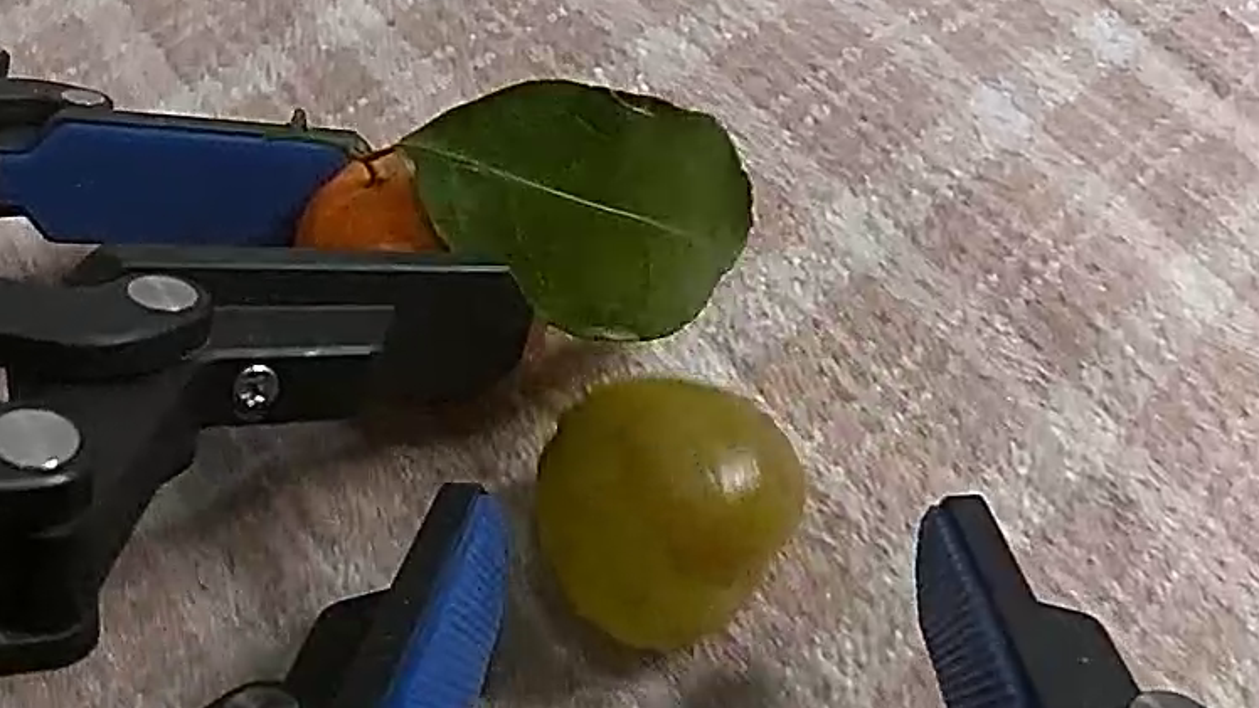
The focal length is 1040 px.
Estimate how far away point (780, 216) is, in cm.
17.0
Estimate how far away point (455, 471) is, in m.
0.14
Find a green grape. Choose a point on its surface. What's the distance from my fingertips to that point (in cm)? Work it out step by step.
Where the fingertips would meet: pixel (708, 540), depth ≈ 12.9 cm
Green grape: pixel (670, 493), depth ≈ 11.4 cm
Forward = object depth − fingertip depth = 11.4 − 12.9 = -1.5 cm
Right of the fingertips ≈ -0.4 cm
Down from the fingertips ≈ -1.0 cm
Straight-line distance = √(forward² + right² + down²) = √((-1.5)² + (-0.4)² + (-1.0)²) = 1.8 cm
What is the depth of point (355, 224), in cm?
12.8
